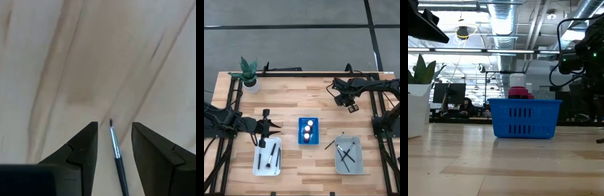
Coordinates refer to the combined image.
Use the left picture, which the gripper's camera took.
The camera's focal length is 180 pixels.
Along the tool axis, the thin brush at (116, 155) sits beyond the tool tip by 0.9 in.
